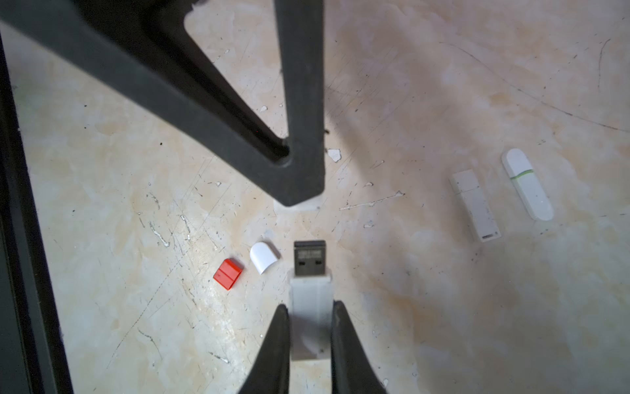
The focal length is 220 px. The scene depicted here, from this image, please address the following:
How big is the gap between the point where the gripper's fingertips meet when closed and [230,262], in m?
0.107

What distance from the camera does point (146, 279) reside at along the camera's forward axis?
0.182 meters

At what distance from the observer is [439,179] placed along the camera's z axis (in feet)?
0.643

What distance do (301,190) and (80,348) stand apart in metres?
0.233

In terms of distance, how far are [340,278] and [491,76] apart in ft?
0.762

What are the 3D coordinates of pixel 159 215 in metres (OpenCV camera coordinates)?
(-0.130, 0.020, 0.193)

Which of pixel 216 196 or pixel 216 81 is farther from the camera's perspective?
pixel 216 196

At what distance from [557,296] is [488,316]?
5.8 cm

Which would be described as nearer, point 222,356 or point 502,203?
point 222,356

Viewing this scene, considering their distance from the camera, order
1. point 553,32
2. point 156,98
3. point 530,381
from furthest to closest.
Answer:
point 553,32 → point 530,381 → point 156,98

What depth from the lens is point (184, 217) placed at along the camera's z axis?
0.632 feet

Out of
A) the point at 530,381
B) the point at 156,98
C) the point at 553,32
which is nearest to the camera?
the point at 156,98

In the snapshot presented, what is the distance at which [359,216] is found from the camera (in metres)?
0.190

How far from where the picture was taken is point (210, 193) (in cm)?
19.7

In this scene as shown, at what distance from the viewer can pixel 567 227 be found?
18.6 centimetres

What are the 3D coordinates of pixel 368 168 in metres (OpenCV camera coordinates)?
(0.055, -0.018, 0.199)

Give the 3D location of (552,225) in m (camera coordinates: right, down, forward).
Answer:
(0.207, 0.028, 0.187)

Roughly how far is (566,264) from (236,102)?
27.1 centimetres

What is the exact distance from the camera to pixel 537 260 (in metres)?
0.181

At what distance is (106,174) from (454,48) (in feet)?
1.161

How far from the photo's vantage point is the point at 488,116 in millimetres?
207

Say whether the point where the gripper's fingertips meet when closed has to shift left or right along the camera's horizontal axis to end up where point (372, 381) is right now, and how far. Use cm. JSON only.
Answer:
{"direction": "right", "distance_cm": 1.7}

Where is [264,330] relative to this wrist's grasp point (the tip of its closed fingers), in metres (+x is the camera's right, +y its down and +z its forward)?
(-0.035, 0.052, 0.079)

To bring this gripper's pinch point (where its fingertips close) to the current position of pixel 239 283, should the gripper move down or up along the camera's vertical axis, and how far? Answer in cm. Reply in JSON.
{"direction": "down", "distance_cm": 2.0}

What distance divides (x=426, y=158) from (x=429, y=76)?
0.261 feet

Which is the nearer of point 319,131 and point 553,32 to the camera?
point 319,131

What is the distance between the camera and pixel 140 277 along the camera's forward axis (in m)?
0.183
